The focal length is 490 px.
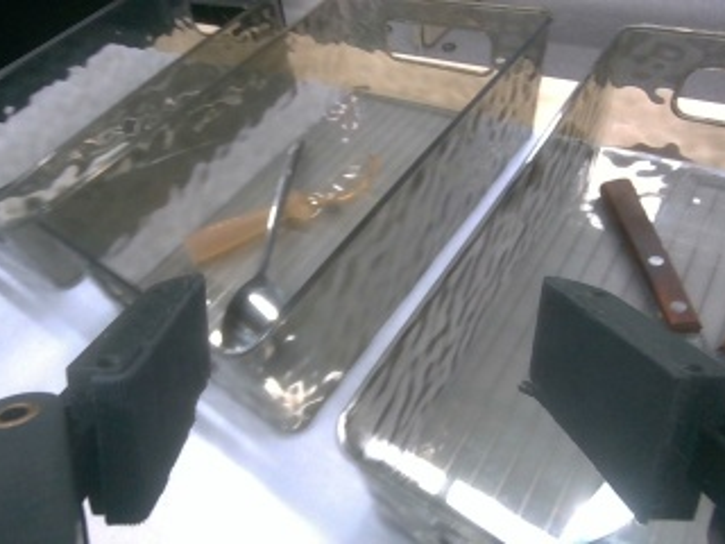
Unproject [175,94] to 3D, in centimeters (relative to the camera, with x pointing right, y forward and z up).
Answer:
(-12.5, 32.0, 11.9)

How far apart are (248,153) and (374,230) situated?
0.166m

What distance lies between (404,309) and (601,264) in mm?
104

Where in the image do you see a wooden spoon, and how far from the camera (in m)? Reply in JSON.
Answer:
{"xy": [243, 232], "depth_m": 0.295}

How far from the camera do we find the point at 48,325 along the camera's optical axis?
0.286 meters

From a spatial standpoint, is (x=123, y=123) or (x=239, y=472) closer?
(x=239, y=472)

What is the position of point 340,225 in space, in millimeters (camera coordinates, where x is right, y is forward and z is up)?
(-14, 305, 29)

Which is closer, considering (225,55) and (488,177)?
(488,177)

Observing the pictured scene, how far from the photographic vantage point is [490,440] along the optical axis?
21.1 cm

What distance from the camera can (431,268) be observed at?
0.903 ft

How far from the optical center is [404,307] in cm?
26.2

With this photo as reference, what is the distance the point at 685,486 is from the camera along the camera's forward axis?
7.2 cm

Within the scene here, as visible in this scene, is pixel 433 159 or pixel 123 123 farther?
pixel 123 123

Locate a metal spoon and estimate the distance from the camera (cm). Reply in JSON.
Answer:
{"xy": [259, 291], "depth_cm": 26.4}

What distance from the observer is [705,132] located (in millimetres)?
281

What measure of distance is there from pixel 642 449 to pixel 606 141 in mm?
286

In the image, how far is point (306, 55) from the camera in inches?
13.56

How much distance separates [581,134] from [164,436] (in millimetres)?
265

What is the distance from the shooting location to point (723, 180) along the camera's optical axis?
0.287 metres
